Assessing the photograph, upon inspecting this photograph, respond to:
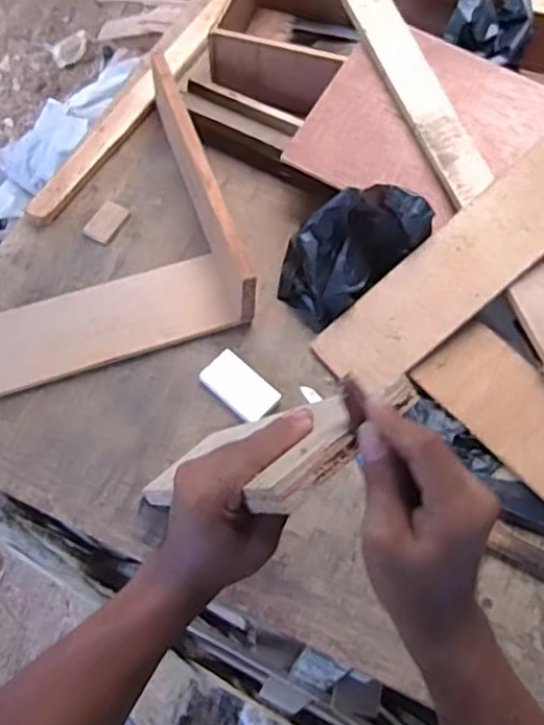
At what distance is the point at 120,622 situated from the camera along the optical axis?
428mm

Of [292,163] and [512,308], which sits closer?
[512,308]

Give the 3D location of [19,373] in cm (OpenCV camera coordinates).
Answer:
(-33.7, 1.5, 84.7)

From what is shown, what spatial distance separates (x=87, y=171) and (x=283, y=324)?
1.300 feet

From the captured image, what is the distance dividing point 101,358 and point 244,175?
38.1 cm

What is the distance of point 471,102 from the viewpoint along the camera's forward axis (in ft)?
3.048

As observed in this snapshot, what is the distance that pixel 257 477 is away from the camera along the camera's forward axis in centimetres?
42.4

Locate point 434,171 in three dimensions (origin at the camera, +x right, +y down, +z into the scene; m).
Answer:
(0.220, -0.258, 0.898)

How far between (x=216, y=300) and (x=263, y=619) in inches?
16.64

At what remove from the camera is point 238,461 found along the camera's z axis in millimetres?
429

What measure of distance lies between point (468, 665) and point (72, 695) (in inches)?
9.71

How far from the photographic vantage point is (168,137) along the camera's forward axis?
1037 millimetres

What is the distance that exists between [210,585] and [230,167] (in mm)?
753

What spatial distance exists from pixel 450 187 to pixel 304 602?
56.7 cm

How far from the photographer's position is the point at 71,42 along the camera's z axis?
7.756 ft

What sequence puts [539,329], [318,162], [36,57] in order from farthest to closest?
[36,57] > [318,162] > [539,329]

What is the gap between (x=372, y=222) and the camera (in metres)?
0.895

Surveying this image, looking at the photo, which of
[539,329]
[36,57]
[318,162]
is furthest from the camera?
[36,57]

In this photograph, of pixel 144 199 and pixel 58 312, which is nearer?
pixel 58 312

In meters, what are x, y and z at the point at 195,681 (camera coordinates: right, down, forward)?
(-0.168, 0.704, 1.393)

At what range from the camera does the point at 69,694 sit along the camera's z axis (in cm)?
40.4

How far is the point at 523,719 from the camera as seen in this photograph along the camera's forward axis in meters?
0.362

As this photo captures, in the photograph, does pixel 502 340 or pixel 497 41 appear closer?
pixel 502 340
